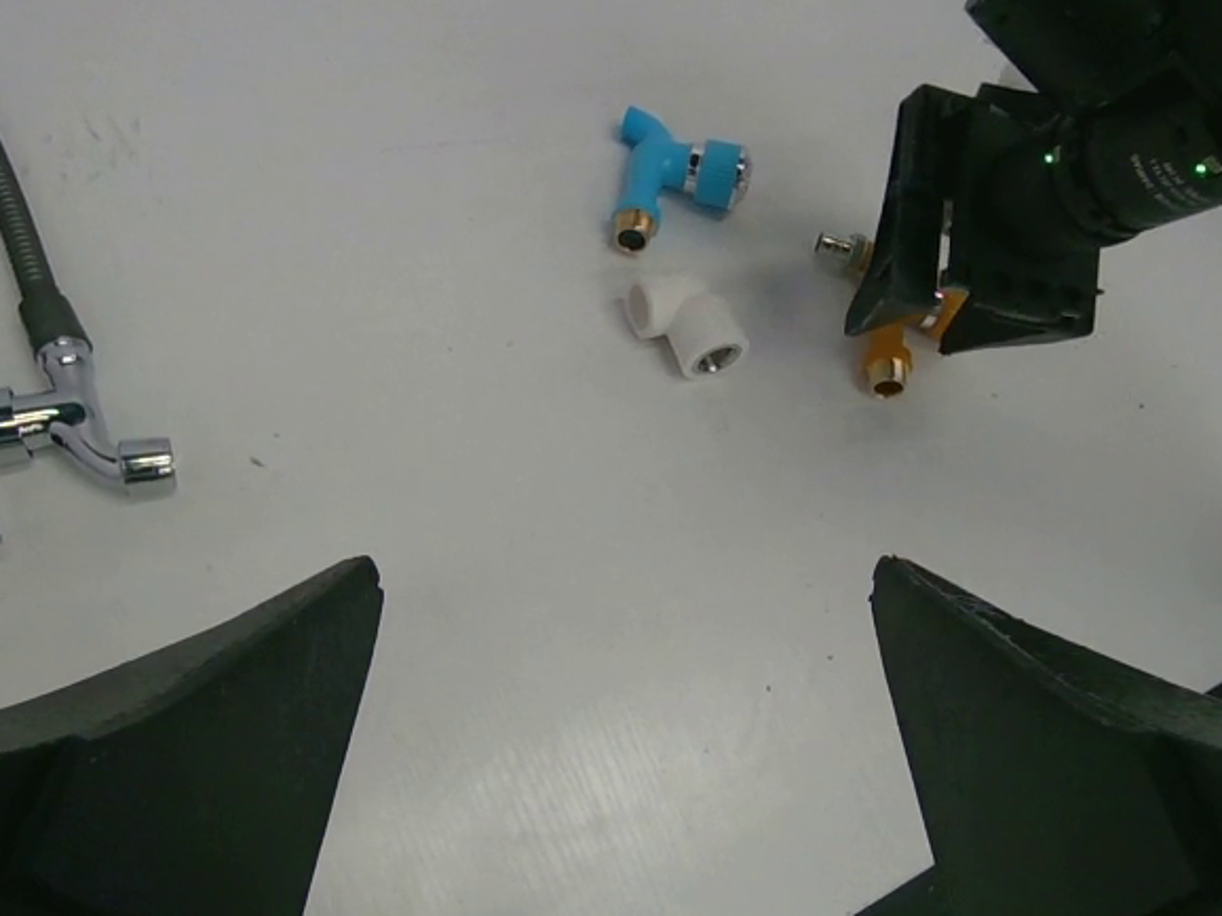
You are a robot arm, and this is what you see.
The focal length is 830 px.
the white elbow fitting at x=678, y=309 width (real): 3.6 centimeters.
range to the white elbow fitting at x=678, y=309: 42.9 centimeters.
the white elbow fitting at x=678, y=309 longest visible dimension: 6.6 centimeters.
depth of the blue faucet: 48.3 centimeters.
